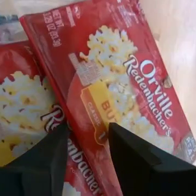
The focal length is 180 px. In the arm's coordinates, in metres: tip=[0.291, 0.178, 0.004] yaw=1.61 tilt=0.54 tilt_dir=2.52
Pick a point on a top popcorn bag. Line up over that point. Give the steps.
Top popcorn bag: pixel (85, 109)
Spot straight below the gripper: (90, 129)
Error right in the image ≈ -0.005 m
Error up in the image ≈ 0.012 m
Image right, in the arm's axes = (cos(yaw), sin(yaw)) = (cos(1.61), sin(1.61)) = (-0.039, 0.999)
Image up, in the arm's axes = (-sin(yaw), cos(yaw)) = (-0.999, -0.039)
Move = error right × image right + error up × image up = -0.005 × (-0.039, 0.999) + 0.012 × (-0.999, -0.039) = (-0.012, -0.005) m
Goal = tip + move = (0.291, 0.178) + (-0.012, -0.005) = (0.279, 0.173) m
Length of the move = √((-0.012)² + (-0.005)²) = 0.013 m
Lined up before moving (within 0.02 m)? 0.013 < 0.02, so yes
